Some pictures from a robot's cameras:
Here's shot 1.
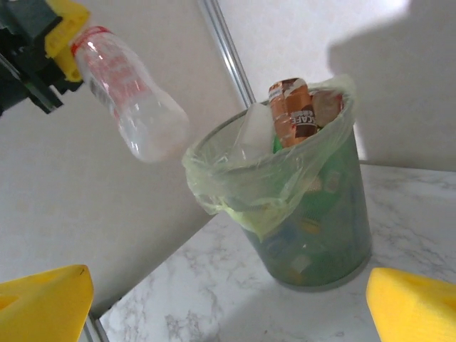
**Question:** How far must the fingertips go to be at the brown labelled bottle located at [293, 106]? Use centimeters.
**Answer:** Approximately 33.8 centimetres.

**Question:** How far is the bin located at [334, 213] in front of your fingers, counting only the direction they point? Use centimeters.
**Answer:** 27.2 centimetres in the pointing direction.

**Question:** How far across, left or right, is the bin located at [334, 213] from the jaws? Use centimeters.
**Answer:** I'd say 14.9 centimetres to the right.

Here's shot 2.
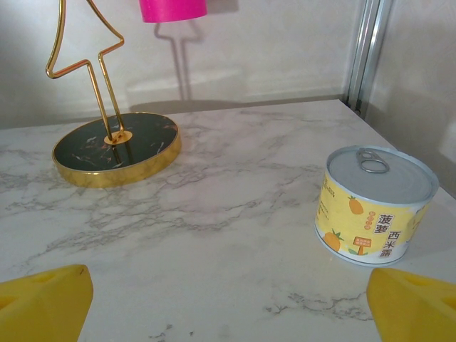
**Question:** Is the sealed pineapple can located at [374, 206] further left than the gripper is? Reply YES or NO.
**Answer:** NO.

